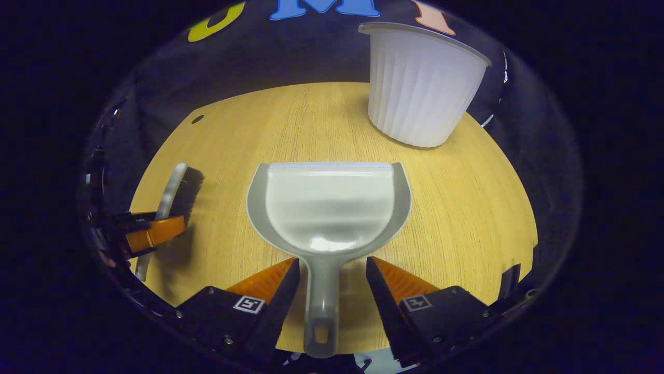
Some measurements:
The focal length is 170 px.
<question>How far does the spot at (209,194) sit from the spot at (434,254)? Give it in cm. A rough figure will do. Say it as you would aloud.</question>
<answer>Thirty-six centimetres.</answer>
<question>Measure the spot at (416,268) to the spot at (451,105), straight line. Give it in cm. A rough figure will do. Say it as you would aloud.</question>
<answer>Twenty-six centimetres.</answer>
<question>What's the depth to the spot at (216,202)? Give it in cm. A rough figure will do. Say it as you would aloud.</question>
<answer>Twenty-two centimetres.</answer>
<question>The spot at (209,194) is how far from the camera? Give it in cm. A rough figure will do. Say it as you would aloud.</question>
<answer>Twenty-three centimetres.</answer>
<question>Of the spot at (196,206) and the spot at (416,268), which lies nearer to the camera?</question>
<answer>The spot at (416,268).</answer>
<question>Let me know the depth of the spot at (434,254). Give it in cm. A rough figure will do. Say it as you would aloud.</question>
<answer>Seventeen centimetres.</answer>
